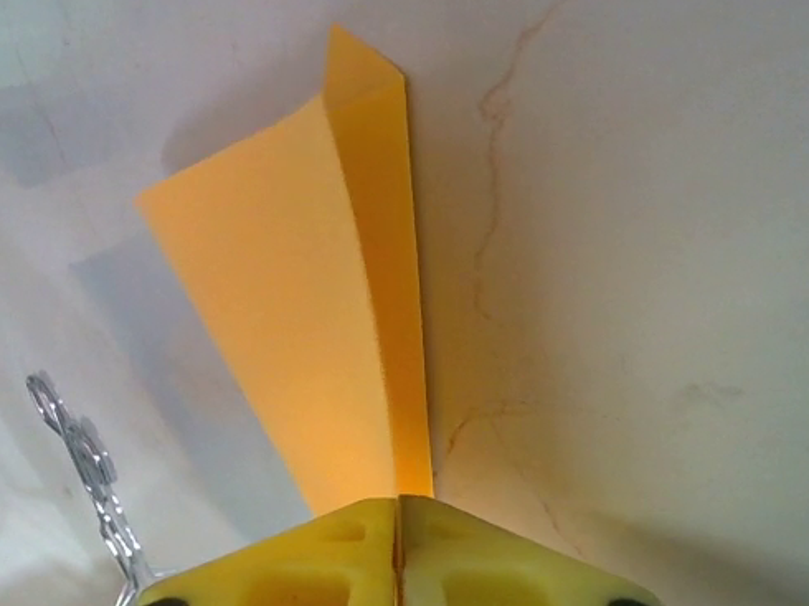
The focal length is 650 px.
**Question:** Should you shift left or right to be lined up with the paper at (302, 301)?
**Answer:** Left

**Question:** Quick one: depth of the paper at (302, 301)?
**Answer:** 124 millimeters

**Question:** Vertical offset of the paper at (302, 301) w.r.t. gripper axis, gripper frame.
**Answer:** Up: 16 millimeters

